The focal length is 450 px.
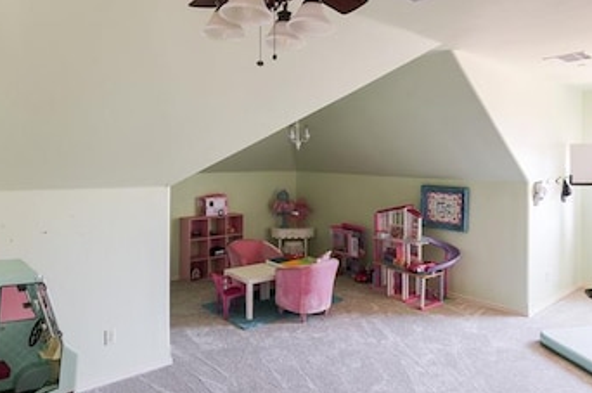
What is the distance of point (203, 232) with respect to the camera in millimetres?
6543

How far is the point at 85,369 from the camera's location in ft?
11.2

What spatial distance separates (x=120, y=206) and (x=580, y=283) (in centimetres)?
565

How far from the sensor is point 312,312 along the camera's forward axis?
15.6ft

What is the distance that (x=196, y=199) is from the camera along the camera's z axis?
21.4ft

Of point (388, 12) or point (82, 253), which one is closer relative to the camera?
point (388, 12)

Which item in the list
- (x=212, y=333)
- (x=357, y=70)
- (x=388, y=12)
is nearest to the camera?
(x=388, y=12)

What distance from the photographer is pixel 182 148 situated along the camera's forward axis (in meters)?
3.27

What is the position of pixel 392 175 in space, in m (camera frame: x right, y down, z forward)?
(1.30, -0.30, 6.00)

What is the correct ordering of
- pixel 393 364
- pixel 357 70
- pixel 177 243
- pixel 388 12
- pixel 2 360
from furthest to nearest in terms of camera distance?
pixel 177 243 > pixel 393 364 > pixel 357 70 > pixel 388 12 > pixel 2 360

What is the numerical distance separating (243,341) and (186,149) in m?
1.95

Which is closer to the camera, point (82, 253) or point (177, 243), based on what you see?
point (82, 253)

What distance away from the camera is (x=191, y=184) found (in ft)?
21.1

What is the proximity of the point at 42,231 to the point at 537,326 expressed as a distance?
4.55m

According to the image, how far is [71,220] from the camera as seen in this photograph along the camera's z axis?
3.33m

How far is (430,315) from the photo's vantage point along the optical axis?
490 centimetres

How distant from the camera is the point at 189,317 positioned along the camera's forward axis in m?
4.90

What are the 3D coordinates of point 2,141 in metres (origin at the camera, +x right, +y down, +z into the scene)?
(-1.70, -0.33, 2.63)

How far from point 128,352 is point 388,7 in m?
3.17

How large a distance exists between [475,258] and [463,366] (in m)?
1.82

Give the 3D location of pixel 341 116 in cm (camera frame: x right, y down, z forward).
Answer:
(57, -99, 541)

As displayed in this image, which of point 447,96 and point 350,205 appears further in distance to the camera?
point 350,205

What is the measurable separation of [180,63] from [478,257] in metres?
4.13
